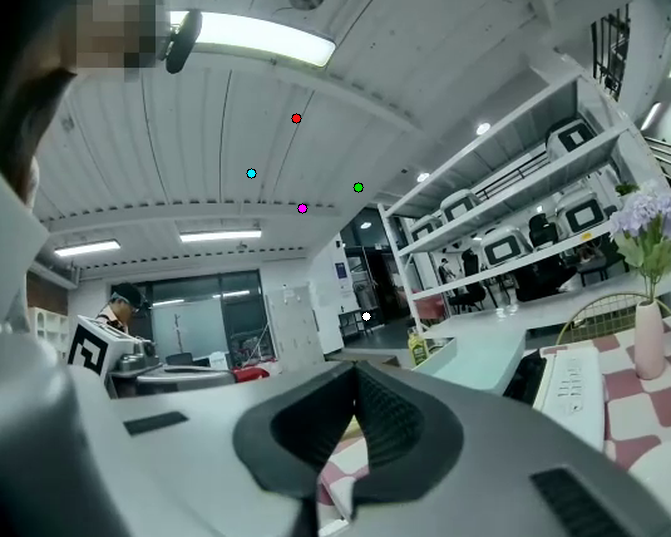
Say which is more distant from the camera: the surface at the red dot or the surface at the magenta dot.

The surface at the magenta dot

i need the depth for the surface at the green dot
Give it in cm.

299 cm

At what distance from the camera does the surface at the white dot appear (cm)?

531 cm

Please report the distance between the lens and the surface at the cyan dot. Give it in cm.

222 cm

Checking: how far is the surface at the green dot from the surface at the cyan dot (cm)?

165 cm

